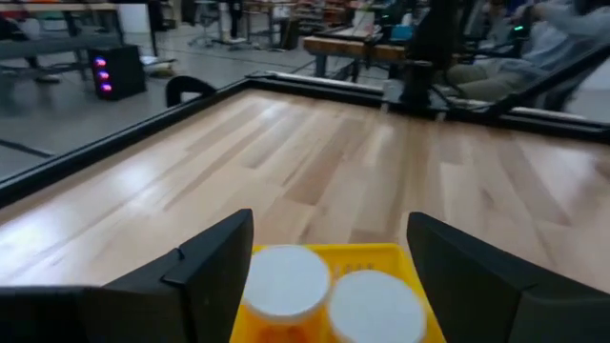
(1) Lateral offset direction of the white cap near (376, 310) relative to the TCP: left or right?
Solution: Right
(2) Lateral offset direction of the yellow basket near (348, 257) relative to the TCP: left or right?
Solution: Right
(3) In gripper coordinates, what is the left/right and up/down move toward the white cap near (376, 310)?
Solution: 23mm right and 56mm down
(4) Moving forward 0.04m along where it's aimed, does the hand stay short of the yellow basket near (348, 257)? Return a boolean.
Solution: True
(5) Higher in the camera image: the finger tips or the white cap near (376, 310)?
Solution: The finger tips
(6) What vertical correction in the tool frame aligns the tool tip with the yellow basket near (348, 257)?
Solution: 63mm down
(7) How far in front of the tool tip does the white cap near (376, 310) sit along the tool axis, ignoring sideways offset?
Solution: 20mm
